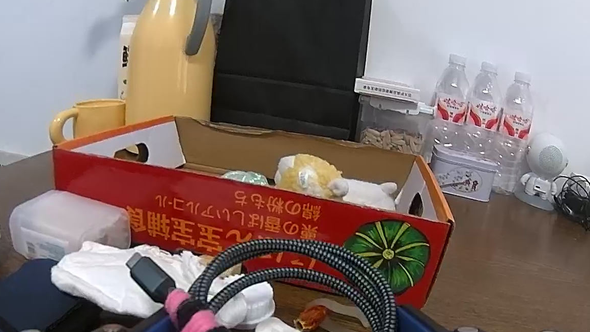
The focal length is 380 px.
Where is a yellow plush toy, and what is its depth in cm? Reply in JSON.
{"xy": [308, 174], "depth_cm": 29.4}
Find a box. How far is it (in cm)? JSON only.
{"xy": [175, 197], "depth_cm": 26.6}
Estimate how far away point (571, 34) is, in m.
0.513
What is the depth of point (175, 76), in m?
0.506
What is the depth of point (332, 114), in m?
0.595
